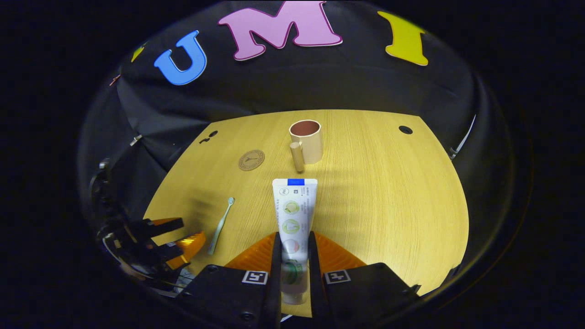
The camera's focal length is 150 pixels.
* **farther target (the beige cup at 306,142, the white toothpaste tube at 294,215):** the beige cup
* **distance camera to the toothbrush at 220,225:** 29.9 centimetres
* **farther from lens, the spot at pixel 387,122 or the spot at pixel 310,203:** the spot at pixel 387,122
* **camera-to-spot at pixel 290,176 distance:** 37.7 centimetres
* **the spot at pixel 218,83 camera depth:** 46.0 centimetres
